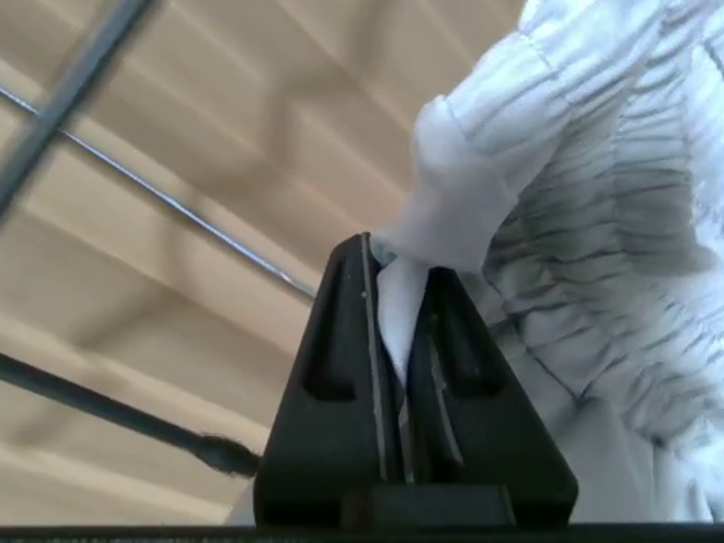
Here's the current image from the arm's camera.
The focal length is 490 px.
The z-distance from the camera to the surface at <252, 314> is 26.3 inches.
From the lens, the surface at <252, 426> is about 29.6 inches away.
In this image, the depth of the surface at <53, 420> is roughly 24.1 inches.
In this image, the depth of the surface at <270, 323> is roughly 27.0 inches.
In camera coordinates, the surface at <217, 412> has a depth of 28.0 inches.
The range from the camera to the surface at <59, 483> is 26.2 inches.
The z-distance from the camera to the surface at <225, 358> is 27.1 inches.
